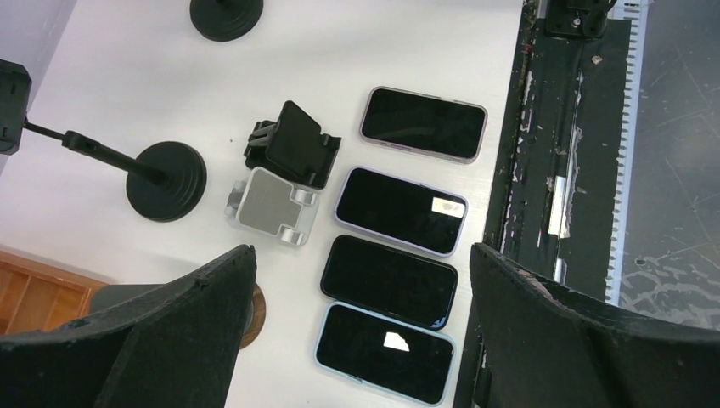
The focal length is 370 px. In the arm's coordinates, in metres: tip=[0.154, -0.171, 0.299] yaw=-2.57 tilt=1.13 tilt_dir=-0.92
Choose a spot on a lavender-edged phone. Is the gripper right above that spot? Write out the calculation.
Lavender-edged phone: pixel (396, 208)
Where the gripper would land: (406, 278)
Offset right in the image ≈ -0.009 m
Offset up in the image ≈ 0.082 m
Image right, in the arm's axes = (cos(yaw), sin(yaw)) = (cos(-2.57), sin(-2.57)) = (-0.841, -0.541)
Image up, in the arm's axes = (-sin(yaw), cos(yaw)) = (0.541, -0.841)
Move = offset right × image right + offset up × image up = -0.009 × (-0.841, -0.541) + 0.082 × (0.541, -0.841) = (0.052, -0.064) m
New position = tip + move = (0.154, -0.171) + (0.052, -0.064) = (0.206, -0.235) m
Distance to move = √(0.052² + (-0.064)²) = 0.082 m
Lined up (within 0.02 m)? 0.082 ≥ 0.02, so no
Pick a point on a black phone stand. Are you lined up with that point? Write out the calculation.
Black phone stand: pixel (293, 150)
Where the gripper would land: (406, 278)
Offset right in the image ≈ -0.117 m
Offset up in the image ≈ 0.140 m
Image right, in the arm's axes = (cos(yaw), sin(yaw)) = (cos(-2.57), sin(-2.57)) = (-0.841, -0.541)
Image up, in the arm's axes = (-sin(yaw), cos(yaw)) = (0.541, -0.841)
Move = offset right × image right + offset up × image up = -0.117 × (-0.841, -0.541) + 0.140 × (0.541, -0.841) = (0.174, -0.054) m
New position = tip + move = (0.154, -0.171) + (0.174, -0.054) = (0.328, -0.225) m
Distance to move = √(0.174² + (-0.054)²) = 0.182 m
Lined up (within 0.02 m)? 0.182 ≥ 0.02, so no
